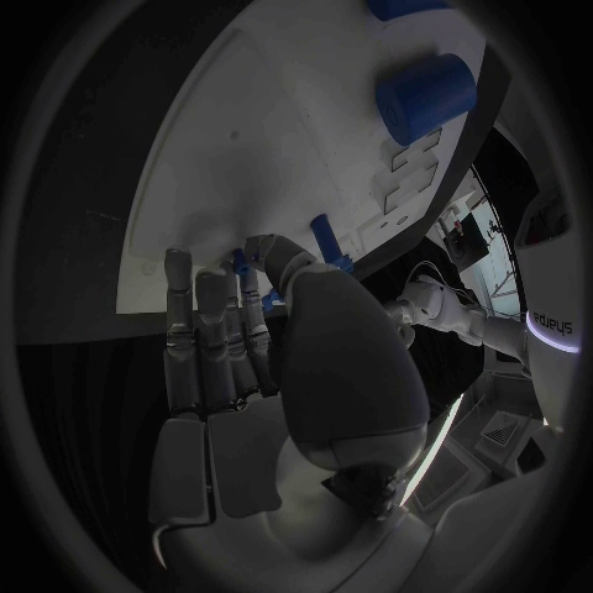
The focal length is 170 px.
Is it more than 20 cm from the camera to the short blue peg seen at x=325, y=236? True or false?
false
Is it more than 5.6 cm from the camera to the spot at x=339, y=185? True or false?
true
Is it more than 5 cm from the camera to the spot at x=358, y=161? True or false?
true
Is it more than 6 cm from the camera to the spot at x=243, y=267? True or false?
true
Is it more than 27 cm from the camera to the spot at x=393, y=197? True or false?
false
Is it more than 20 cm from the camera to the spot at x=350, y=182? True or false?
false
